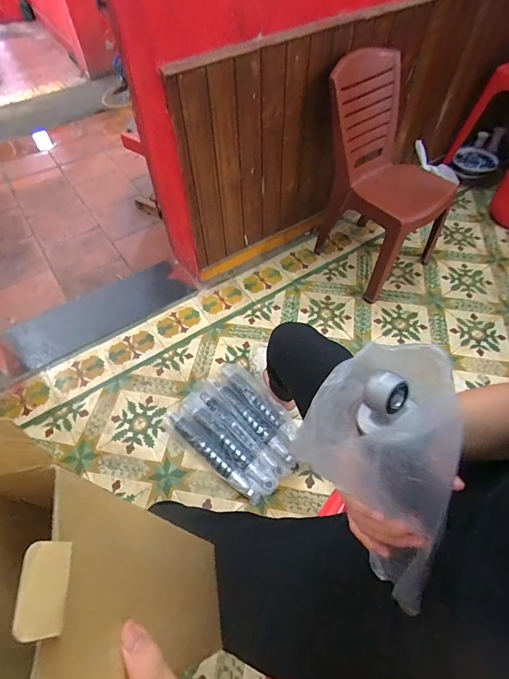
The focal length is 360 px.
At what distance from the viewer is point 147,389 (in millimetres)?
1270

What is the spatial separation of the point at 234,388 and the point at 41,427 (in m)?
0.640

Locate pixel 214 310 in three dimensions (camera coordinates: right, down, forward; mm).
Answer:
(-159, -115, 1447)

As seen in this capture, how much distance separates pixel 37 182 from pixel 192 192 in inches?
56.88

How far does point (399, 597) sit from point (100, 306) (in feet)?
4.572

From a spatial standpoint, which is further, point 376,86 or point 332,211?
point 332,211

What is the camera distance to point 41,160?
221.3cm

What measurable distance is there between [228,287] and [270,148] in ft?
1.763

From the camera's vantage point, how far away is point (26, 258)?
1769 millimetres

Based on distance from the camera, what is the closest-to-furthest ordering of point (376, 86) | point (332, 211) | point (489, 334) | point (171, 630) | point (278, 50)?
point (171, 630) < point (278, 50) < point (376, 86) < point (489, 334) < point (332, 211)

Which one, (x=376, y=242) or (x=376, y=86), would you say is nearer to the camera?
(x=376, y=86)

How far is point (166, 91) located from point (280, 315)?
0.801 m

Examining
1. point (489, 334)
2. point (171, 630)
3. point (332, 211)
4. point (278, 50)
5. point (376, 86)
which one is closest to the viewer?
point (171, 630)

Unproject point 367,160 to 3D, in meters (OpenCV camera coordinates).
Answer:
(0.412, -0.652, 1.333)

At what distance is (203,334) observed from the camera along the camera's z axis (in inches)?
54.29

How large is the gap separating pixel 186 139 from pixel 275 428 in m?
0.901

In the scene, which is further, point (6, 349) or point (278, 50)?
point (6, 349)

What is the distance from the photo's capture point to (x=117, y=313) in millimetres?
1490

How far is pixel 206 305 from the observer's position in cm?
146.1

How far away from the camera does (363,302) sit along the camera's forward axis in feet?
4.815

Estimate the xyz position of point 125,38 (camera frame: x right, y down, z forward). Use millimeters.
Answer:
(-355, -826, 1004)

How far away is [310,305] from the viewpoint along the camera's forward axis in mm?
1449

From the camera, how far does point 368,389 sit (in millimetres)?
259
